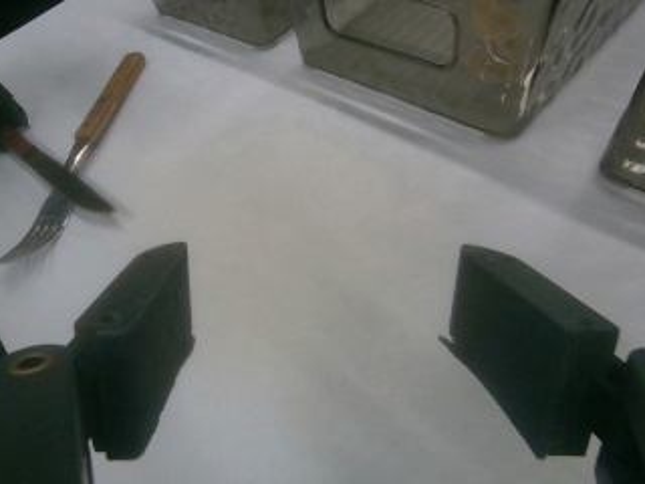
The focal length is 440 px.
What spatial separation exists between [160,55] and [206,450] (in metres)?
0.300

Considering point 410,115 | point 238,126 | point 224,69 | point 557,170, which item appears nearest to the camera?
point 557,170

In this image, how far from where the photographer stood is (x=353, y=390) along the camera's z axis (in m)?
0.170

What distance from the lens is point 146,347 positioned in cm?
7.0

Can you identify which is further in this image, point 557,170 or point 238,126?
point 238,126

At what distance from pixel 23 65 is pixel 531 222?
1.409 ft

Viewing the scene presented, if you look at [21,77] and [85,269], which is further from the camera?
[21,77]

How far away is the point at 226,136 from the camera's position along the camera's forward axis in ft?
0.879

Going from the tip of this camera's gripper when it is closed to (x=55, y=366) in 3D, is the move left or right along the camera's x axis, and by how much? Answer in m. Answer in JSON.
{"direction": "left", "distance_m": 0.037}

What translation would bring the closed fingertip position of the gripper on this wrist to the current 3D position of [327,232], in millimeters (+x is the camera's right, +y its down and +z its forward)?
(4, -11, 101)

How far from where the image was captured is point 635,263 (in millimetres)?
182

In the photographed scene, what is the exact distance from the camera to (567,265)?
18.6 centimetres

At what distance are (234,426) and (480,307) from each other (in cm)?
11.6

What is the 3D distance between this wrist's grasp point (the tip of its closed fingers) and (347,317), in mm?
80

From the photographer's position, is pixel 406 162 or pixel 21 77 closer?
pixel 406 162

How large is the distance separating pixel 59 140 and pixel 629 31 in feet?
1.189

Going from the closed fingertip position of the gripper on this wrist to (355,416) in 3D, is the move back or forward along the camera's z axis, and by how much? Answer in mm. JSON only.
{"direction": "forward", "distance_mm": 52}

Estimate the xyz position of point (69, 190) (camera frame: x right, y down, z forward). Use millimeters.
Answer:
(-159, -32, 261)

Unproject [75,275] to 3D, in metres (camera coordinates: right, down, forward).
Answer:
(-0.133, 0.018, 0.224)

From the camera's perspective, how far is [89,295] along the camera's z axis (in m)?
0.215

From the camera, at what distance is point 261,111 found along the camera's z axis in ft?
0.902

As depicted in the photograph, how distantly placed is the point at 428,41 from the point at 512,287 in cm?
23.7

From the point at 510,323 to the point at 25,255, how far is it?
25.6 cm

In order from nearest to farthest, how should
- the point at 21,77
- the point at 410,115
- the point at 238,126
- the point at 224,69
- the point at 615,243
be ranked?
the point at 615,243 → the point at 410,115 → the point at 238,126 → the point at 224,69 → the point at 21,77

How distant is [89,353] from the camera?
6.3cm

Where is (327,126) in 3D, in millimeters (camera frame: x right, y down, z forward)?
(2, -68, 257)

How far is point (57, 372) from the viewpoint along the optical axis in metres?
0.059
